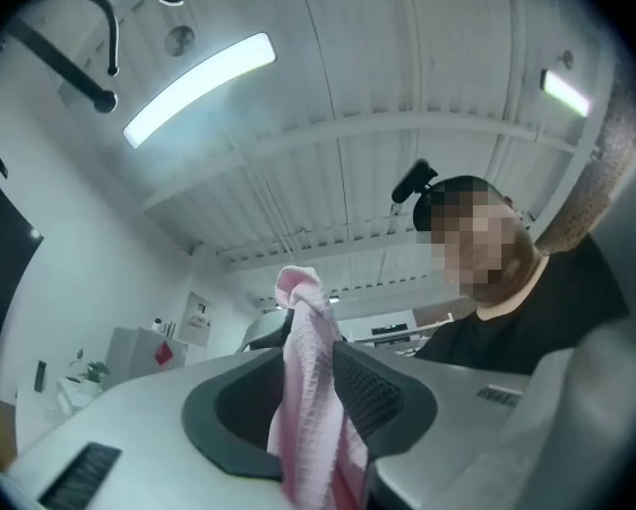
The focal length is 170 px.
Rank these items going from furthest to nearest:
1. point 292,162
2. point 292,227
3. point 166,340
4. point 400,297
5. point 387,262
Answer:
point 400,297 → point 387,262 → point 292,227 → point 292,162 → point 166,340

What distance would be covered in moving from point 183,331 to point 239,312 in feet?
4.316

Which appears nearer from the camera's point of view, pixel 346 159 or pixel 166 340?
pixel 166 340

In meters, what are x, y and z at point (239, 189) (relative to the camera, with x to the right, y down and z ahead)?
(-0.808, -0.684, 1.618)

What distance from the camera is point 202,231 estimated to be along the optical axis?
199.6cm

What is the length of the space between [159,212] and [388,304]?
15.330ft

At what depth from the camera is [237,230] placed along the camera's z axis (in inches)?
81.59

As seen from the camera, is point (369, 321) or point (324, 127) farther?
point (369, 321)

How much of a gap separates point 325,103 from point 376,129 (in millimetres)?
445

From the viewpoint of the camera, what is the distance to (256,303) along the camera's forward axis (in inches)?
142.24

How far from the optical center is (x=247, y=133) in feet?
3.942

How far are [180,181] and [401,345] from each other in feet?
14.399

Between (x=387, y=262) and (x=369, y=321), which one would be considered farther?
(x=369, y=321)

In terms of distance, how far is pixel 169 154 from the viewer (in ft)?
3.794

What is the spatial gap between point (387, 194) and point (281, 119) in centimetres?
131.4

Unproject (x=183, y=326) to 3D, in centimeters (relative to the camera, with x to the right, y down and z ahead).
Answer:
(-153.0, 81.7, 153.9)

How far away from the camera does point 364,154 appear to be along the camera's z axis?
4.747 feet

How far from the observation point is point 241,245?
230.3 centimetres

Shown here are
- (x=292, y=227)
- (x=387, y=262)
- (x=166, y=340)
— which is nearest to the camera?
(x=166, y=340)

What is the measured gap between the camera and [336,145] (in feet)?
4.504

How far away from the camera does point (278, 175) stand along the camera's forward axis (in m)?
1.549

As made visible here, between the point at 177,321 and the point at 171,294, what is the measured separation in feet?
1.095

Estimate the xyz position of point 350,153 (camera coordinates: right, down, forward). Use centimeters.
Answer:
(29.9, -92.4, 143.4)
